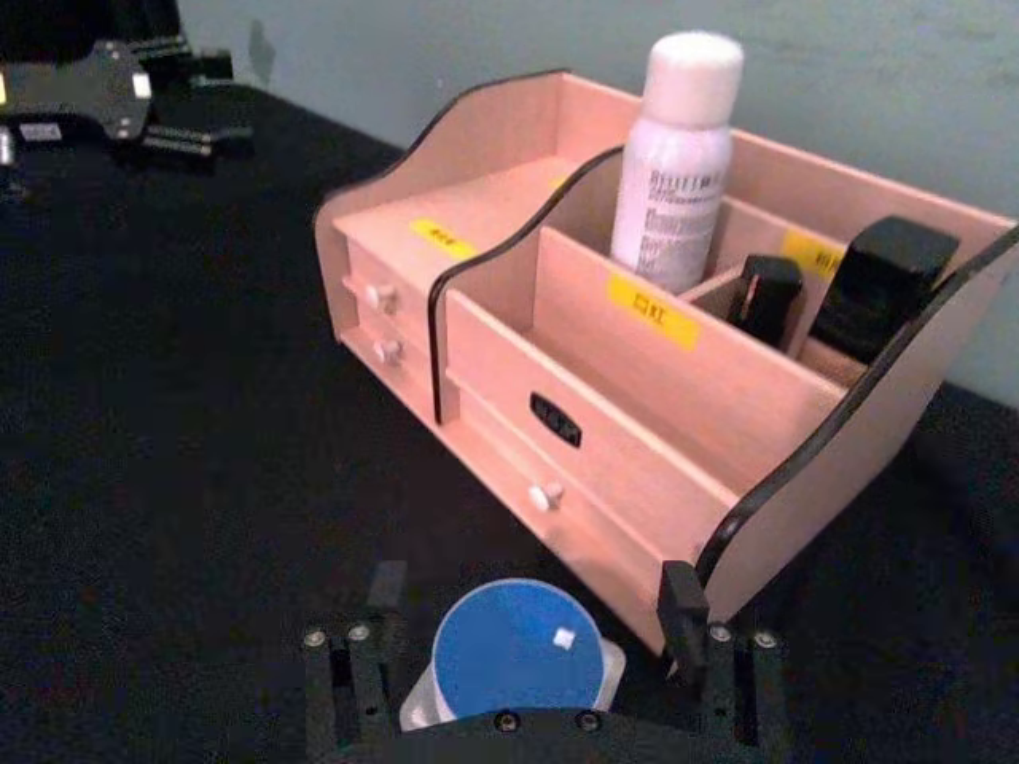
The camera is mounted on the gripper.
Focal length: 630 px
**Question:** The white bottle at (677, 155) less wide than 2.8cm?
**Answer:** No.

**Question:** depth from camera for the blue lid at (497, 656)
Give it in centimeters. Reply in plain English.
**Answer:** In this image, the depth of the blue lid at (497, 656) is roughly 19.2cm.

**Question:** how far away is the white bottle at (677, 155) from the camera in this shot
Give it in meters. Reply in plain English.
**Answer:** The z-distance from the camera to the white bottle at (677, 155) is 0.245m.

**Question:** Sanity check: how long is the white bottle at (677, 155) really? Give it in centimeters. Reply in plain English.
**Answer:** The physical length of the white bottle at (677, 155) comes to roughly 9.7cm.

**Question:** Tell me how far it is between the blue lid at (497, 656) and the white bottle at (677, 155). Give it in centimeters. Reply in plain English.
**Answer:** The real-world distance between the blue lid at (497, 656) and the white bottle at (677, 155) is approximately 19.4cm.

